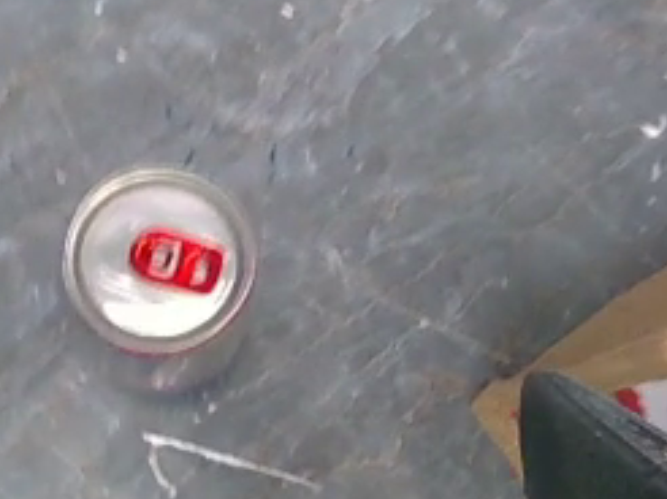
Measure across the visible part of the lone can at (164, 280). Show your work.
Physical size ≈ 5.0 cm
Edges: (66, 280), (253, 280)
Size in the image = 253 − 66 = 187 px
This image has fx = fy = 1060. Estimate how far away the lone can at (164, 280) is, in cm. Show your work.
Depth = focal length × physical size ÷ size in the image = 1060 × 5.0 ÷ 187 = 28.3 cm
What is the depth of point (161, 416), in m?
0.40
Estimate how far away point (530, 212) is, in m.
0.43
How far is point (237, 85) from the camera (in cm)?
43.8
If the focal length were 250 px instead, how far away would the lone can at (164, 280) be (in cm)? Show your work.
Depth = focal length × physical size ÷ size in the image = 250 × 5.0 ÷ 187 = 6.7 cm
